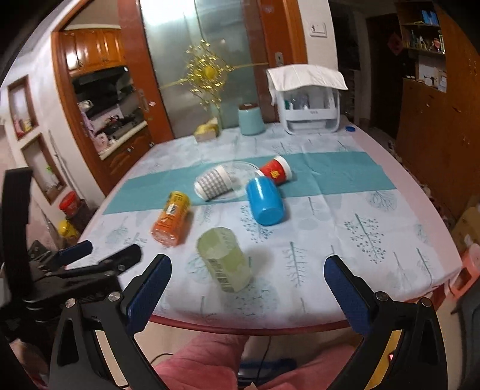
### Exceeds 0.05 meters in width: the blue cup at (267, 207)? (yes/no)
yes

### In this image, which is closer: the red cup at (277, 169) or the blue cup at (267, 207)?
Should be the blue cup.

